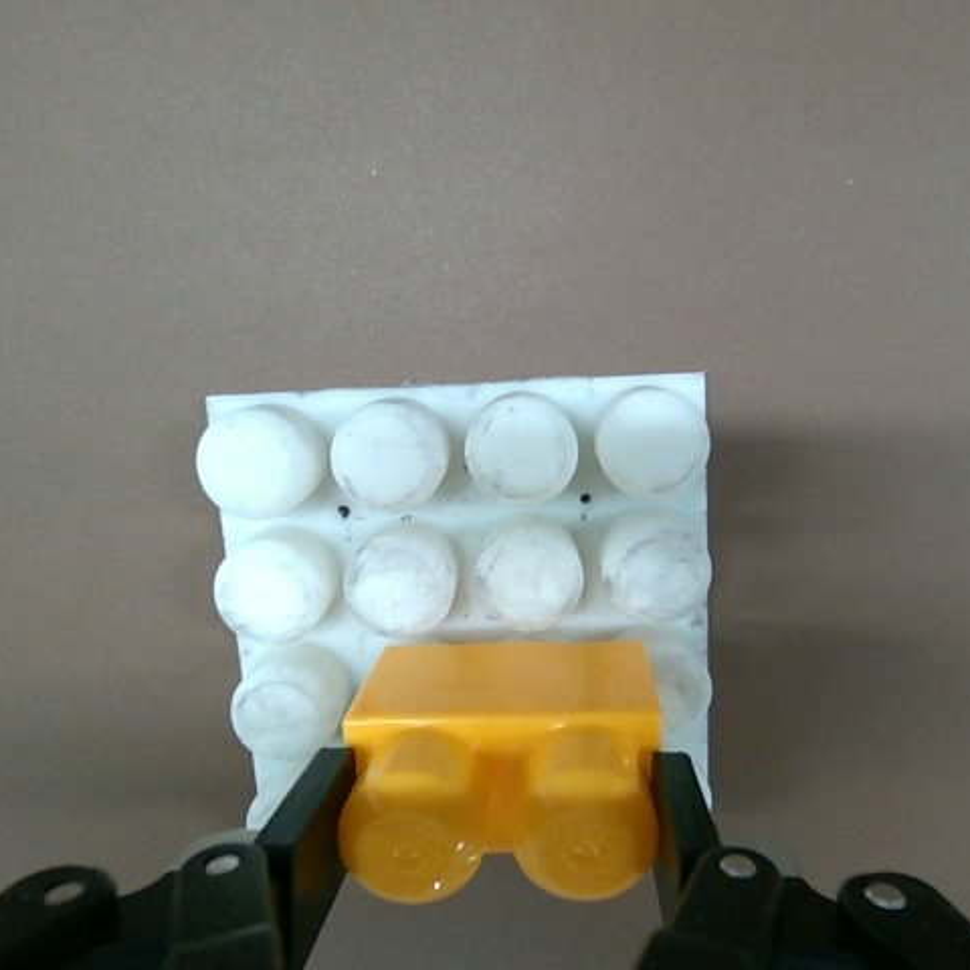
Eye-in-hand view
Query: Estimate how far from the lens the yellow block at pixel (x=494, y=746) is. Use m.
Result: 0.15
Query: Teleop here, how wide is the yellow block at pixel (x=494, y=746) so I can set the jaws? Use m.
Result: 0.05
